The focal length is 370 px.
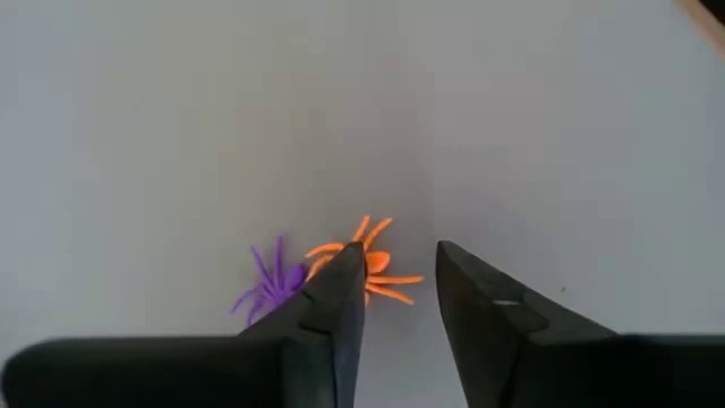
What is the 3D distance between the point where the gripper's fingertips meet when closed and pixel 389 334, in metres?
0.021

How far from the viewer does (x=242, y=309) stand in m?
0.108

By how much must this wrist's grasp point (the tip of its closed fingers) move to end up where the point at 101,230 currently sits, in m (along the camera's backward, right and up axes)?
(0.000, -0.089, 0.010)

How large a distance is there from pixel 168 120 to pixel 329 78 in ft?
0.161

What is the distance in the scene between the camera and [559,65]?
0.101m

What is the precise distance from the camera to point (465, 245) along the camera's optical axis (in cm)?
10.4

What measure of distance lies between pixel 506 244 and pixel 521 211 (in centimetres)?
1.0

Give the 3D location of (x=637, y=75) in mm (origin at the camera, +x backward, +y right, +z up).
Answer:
(-100, 76, 35)

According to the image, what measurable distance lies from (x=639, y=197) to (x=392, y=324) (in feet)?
0.254

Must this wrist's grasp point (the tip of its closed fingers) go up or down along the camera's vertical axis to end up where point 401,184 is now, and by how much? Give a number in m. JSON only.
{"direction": "up", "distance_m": 0.023}

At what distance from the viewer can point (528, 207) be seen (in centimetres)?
10.3

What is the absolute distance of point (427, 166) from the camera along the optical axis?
104 millimetres

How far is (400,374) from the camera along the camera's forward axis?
0.106 meters

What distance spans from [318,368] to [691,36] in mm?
126

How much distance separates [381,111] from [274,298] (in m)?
0.062

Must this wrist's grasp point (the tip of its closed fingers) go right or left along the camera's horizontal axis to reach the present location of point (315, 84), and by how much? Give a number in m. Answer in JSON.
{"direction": "left", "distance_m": 0.024}

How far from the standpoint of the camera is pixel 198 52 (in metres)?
0.107

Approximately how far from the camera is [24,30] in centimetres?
10.9

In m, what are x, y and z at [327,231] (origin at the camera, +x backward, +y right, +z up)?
(-0.106, -0.010, -0.009)

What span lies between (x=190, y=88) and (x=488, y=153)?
88mm

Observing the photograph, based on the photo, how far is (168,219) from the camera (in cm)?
10.8

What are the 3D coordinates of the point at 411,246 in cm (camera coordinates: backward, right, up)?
(-10.5, 1.4, -1.3)
